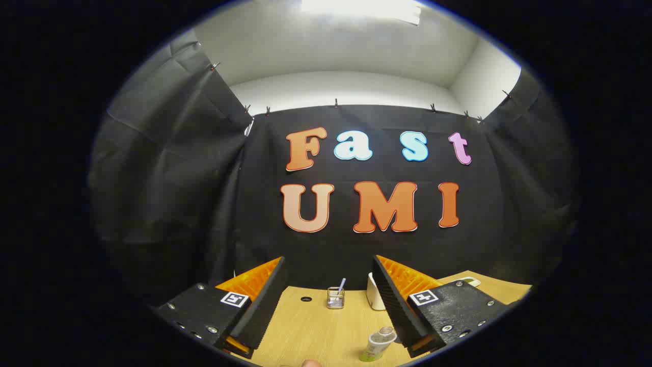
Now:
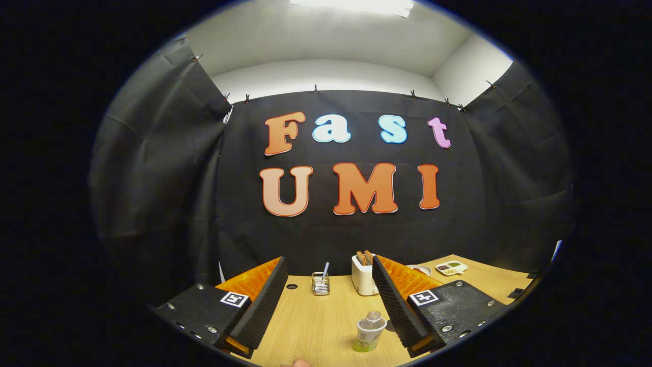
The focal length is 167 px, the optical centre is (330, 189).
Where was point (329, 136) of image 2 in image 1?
[351, 153]
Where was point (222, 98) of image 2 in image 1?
[243, 110]
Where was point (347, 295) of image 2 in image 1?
[360, 310]
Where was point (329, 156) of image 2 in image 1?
[351, 174]
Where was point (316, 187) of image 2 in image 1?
[336, 205]
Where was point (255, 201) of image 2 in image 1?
[275, 216]
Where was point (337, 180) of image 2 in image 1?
[358, 199]
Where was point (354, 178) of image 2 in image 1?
[375, 196]
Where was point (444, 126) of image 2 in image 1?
[464, 141]
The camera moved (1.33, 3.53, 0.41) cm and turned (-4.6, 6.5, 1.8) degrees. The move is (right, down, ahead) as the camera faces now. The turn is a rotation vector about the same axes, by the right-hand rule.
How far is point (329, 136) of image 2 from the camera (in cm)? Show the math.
In image 1: (351, 153)
Lens distortion: too large to triangulate
Estimated depth ≈ 94.3 cm
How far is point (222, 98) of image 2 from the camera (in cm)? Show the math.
In image 1: (243, 110)
Lens distortion: too large to triangulate
Estimated depth ≈ 78.4 cm
